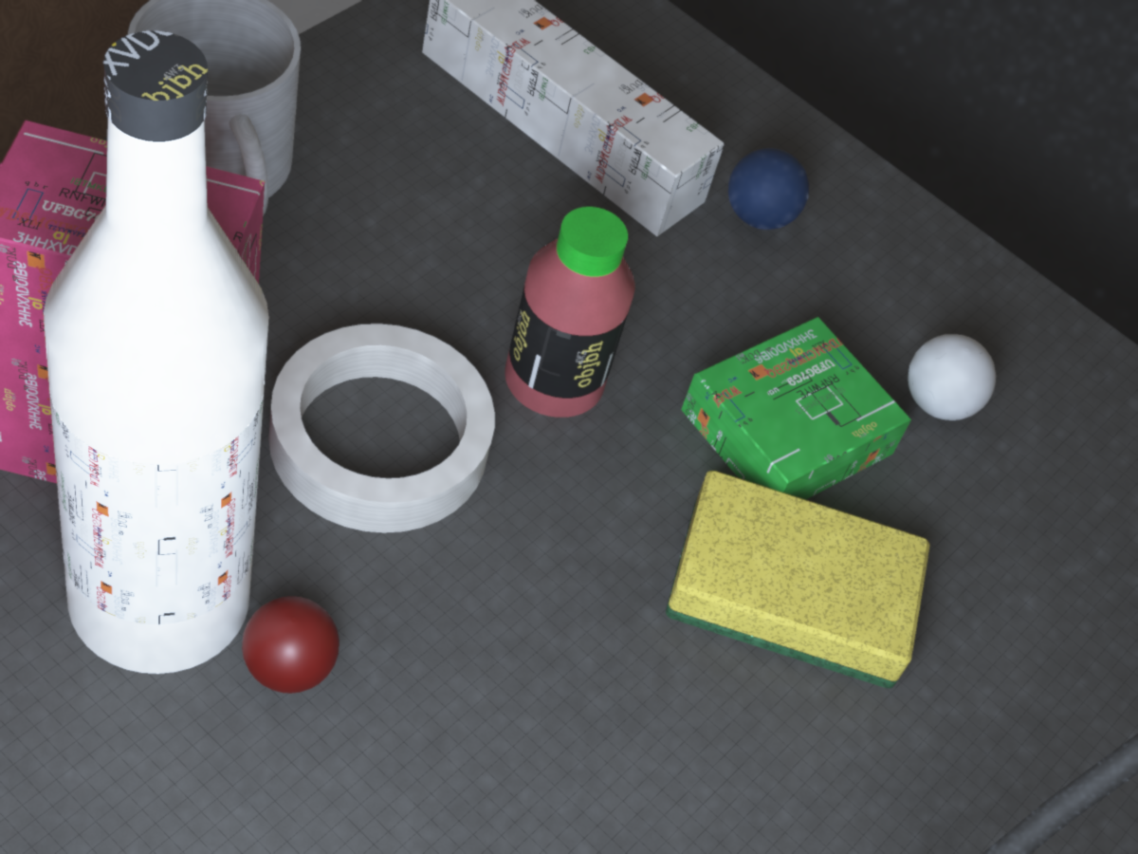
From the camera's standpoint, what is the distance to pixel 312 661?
0.730m

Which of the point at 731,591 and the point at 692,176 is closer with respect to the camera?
the point at 731,591

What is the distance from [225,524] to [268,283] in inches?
9.04

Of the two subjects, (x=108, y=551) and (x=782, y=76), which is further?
(x=782, y=76)

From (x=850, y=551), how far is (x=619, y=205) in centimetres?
24.5

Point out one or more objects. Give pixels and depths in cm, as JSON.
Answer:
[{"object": "sponge", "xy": [800, 580], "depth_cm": 80.3}]

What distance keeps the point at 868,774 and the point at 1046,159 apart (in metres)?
0.544

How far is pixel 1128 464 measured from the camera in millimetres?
913

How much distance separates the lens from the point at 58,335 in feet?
1.986

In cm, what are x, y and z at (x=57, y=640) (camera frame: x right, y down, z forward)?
(-21.3, 8.8, 75.0)

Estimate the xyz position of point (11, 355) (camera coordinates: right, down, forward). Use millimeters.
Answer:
(-225, -29, 728)

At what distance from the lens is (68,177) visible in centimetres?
69.7

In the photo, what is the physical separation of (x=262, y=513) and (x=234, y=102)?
0.198 metres

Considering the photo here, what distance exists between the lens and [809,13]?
4.096 feet

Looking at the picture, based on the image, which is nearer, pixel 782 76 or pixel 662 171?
pixel 662 171

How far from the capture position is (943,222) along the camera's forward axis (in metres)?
0.996

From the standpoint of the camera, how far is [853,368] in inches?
34.60

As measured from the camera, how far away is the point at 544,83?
94.5 centimetres
